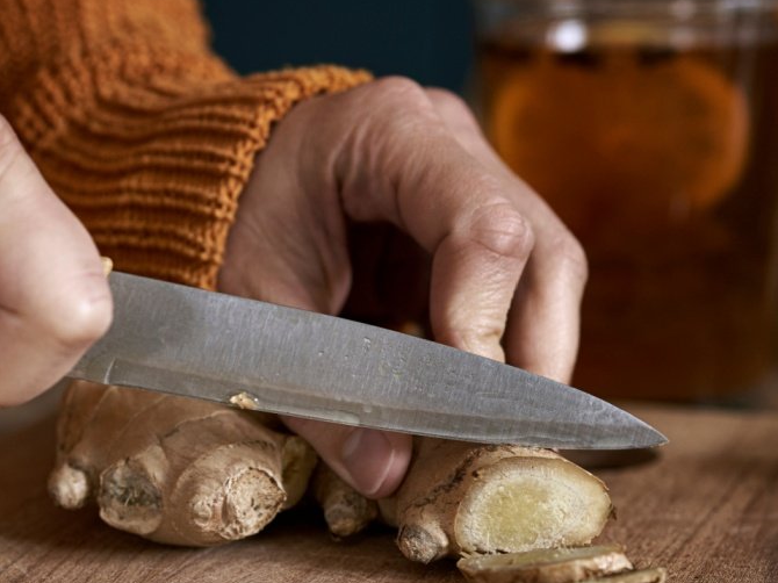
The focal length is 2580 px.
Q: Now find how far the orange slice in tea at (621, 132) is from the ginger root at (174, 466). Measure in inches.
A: Around 7.5 inches, point to point.
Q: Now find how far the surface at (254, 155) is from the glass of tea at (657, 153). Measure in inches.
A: Around 5.2 inches, point to point.
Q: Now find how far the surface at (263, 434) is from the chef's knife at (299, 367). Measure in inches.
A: Around 1.1 inches, point to point.
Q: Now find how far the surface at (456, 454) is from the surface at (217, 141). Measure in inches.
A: Around 4.1 inches, point to point.
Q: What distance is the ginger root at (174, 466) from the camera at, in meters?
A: Depth: 0.585 meters.
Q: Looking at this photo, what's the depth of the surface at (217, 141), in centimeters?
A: The surface at (217, 141) sits about 62.9 centimeters away.
